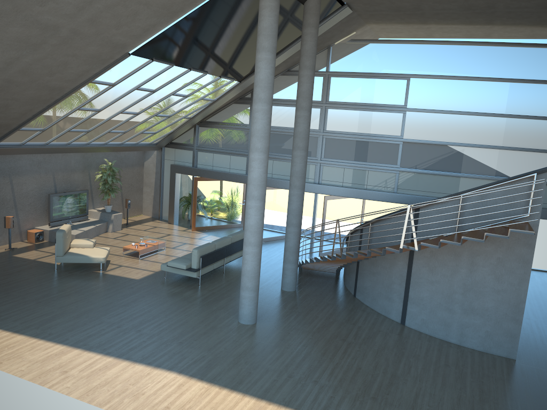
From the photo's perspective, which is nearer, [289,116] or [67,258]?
[67,258]

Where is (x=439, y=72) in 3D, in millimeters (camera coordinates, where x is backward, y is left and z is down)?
(-13607, -4780, -3798)

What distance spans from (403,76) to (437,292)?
7.02 m

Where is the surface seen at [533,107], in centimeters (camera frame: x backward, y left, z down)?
(-1313, -720, -270)

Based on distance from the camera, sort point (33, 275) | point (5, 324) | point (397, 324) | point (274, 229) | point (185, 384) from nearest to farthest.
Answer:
point (185, 384) < point (5, 324) < point (397, 324) < point (33, 275) < point (274, 229)

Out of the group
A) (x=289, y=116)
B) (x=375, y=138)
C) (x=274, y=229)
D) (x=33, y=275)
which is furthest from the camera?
(x=274, y=229)

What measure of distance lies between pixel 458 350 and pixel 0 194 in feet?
40.9

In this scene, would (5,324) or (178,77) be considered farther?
(178,77)

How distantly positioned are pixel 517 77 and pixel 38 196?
1446 centimetres

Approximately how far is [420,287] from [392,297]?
766 mm

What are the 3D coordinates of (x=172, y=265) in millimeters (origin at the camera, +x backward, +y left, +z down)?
(-11493, 2456, 1471)

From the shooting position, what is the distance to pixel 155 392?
6964mm

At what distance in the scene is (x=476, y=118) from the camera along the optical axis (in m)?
13.5

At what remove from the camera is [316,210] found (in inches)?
605

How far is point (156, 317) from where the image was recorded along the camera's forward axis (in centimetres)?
954

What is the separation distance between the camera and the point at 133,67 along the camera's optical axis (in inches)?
414

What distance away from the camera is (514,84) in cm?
1315

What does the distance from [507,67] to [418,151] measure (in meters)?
3.27

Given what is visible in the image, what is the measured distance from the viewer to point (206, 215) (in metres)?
17.5

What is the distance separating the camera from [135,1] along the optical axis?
8.13m

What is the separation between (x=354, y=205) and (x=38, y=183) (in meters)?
10.0

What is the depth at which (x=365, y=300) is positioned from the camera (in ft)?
36.6

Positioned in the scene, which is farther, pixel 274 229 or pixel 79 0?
pixel 274 229
